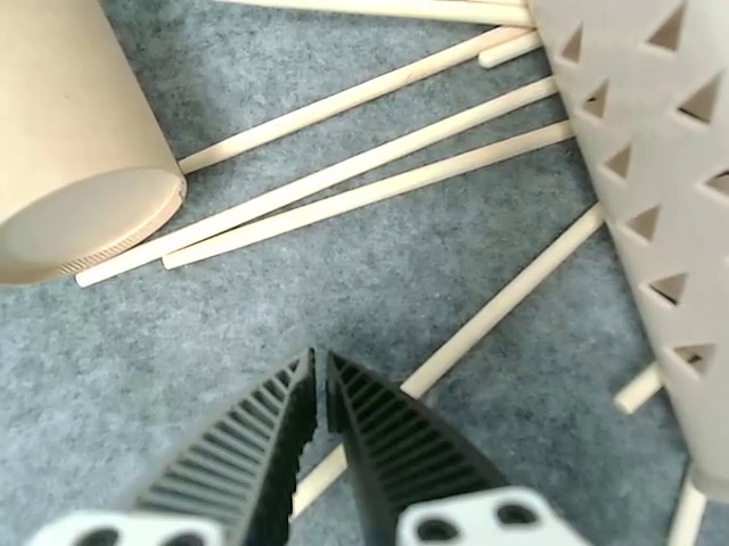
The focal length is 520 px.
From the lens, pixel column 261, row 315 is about 16 centimeters away.
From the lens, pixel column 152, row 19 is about 17 centimeters away.
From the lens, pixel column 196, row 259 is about 16 centimeters away.
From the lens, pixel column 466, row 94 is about 17 centimeters away.
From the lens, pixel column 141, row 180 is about 13 centimeters away.
